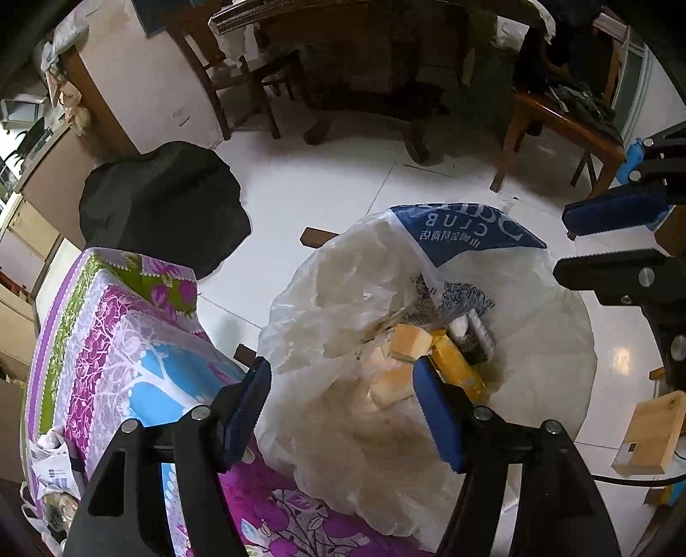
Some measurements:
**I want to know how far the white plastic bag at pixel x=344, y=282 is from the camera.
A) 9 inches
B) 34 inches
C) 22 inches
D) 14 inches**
A

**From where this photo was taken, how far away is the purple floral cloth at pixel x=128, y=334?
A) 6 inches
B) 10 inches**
A

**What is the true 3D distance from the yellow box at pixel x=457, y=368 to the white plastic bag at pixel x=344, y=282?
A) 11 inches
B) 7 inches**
B

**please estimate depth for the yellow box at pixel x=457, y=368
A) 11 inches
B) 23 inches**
A

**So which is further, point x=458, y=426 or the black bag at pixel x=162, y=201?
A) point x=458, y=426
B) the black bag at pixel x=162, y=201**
B

